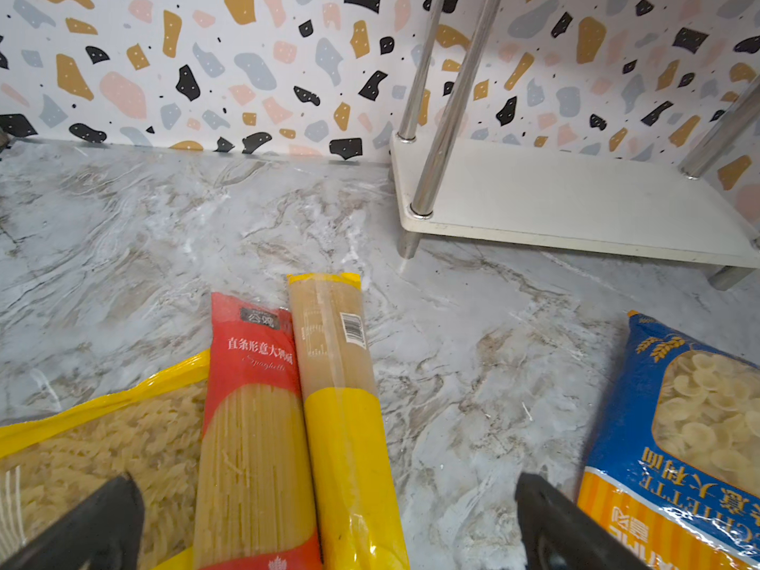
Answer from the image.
The forward offset of the yellow pack at [344, 375] from the gripper's fingertips along the gripper's pointing direction is 0.182 meters.
Of the two candidates, the wide yellow bag at [100, 447] and the red pack at [252, 431], the one nearest the TCP is the red pack.
For the fingers to line up with the yellow pack at [344, 375], the hand should shift 0.008 meters to the right.
